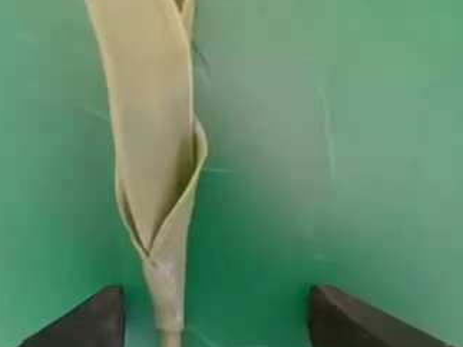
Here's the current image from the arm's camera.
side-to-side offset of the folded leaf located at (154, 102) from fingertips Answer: About 1.5 cm left, I think.
